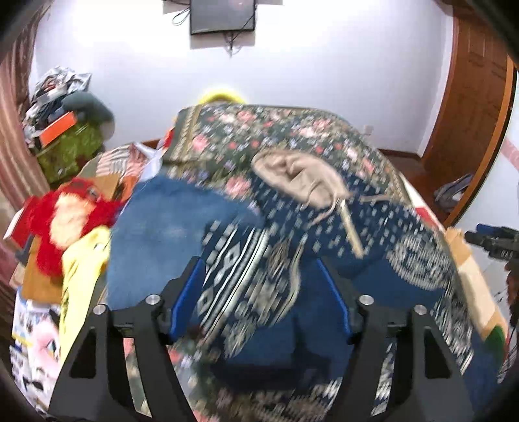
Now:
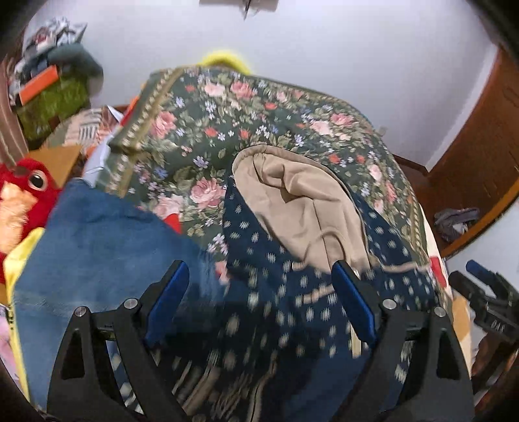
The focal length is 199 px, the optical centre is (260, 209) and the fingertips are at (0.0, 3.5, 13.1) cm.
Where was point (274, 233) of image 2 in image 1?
[285, 193]
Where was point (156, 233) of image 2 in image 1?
[216, 196]
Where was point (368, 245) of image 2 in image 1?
[346, 189]
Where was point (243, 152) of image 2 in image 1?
[256, 155]
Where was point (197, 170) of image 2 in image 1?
[227, 171]
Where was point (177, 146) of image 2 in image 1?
[212, 157]
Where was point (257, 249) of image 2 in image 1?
[277, 202]
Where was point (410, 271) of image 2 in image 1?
[386, 201]
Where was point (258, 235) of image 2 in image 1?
[276, 195]
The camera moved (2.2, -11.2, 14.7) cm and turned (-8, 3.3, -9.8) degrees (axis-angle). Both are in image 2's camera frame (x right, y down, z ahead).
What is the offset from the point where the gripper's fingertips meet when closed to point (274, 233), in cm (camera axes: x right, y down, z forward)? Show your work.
Match in image 1: (285, 193)
Lens distortion: small
Without the rotation = (285, 193) rotated by (8, -3.3, 9.8) degrees = (279, 168)
Shift in y = 168 - 233 = -65 px
Pixels from centre = 168 - 209 = -41 px
Depth = (focal length · move down - pixels from centre · move ahead) / shift = (199 · (-11.2) - (-41) · 14.7) / (-65) = (-2228.8 - (-602.7)) / (-65) = -1626.1 / (-65) = 25.0 cm
Right of the camera = (x - centre x) · depth / focal length = (274 - 260) · 25.0 / 199 = 1.8 cm
Down from the camera = (y - centre y) · depth / focal length = (233 - 209) · 25.0 / 199 = 3.0 cm
Offset = (right, down, depth) - fingertips = (1.8, 3.0, 25.0) - (0.0, 3.5, 13.1) = (1.8, -0.5, 11.9) cm
Would closing now pinch that exact spot? no
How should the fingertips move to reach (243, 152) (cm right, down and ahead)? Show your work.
Match in image 1: (256, 155)
Lens distortion: small
Without the rotation = (256, 155) rotated by (8, -3.3, 9.8) degrees = (256, 123)
Shift in y = 123 - 152 = -29 px
Pixels from centre = 123 - 209 = -86 px
Depth = (focal length · move down - pixels from centre · move ahead) / shift = (199 · (-11.2) - (-86) · 14.7) / (-29) = (-2228.8 - (-1264.2)) / (-29) = -964.6 / (-29) = 33.3 cm
Right of the camera ≈ -3.0 cm
Down from the camera ≈ -9.9 cm
Offset = (right, down, depth) - fingertips = (-3.0, -9.9, 33.3) - (0.0, 3.5, 13.1) = (-3.0, -13.4, 20.2) cm
Would closing now pinch that exact spot? no
